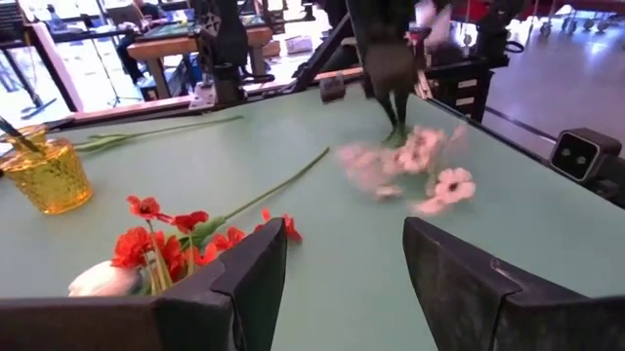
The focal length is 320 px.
How far away is the blossoms @ (420,166) from the hand's fingertips? Measure in millimetres. 277mm.
